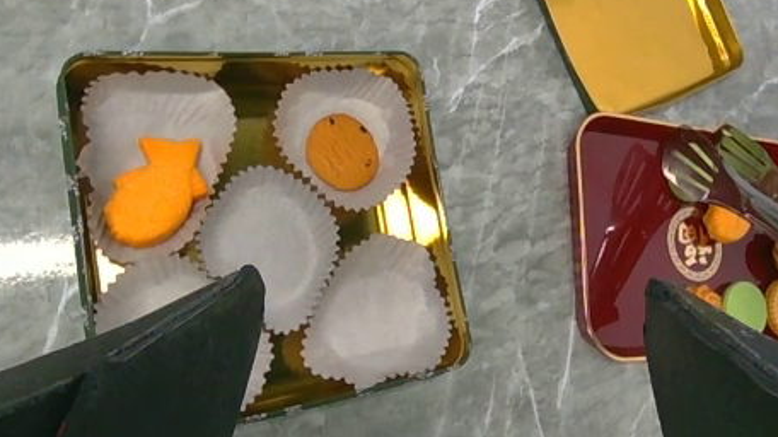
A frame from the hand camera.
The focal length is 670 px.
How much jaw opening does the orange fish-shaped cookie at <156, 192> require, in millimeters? My estimate is 36 mm.
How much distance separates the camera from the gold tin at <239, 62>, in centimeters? 33.1 cm, roughly.
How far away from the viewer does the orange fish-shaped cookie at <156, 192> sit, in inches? 12.4 in.
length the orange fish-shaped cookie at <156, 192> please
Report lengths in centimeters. Probably 6.1 cm.
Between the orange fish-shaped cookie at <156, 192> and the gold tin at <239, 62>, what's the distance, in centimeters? About 7.5 cm.
